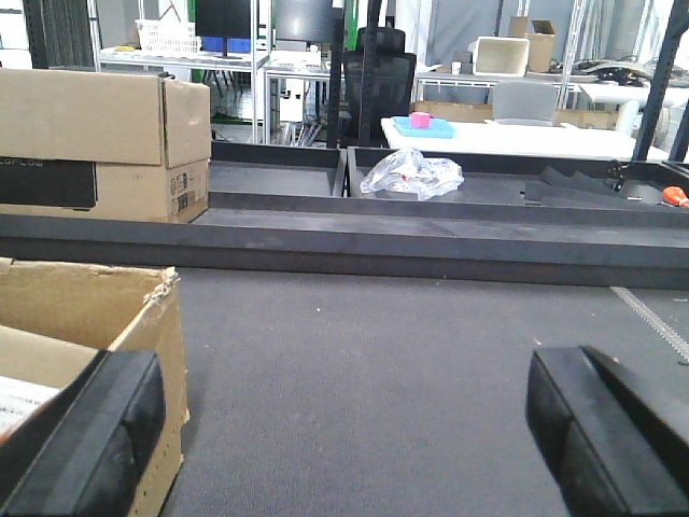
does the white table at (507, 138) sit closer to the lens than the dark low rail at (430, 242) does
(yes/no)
no
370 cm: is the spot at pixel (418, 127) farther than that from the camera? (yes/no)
no
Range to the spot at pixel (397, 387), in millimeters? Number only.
615
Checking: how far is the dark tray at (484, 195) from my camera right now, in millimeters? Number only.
1514
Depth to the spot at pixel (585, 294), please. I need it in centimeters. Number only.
85.7
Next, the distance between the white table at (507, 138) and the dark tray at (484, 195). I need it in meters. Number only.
0.684
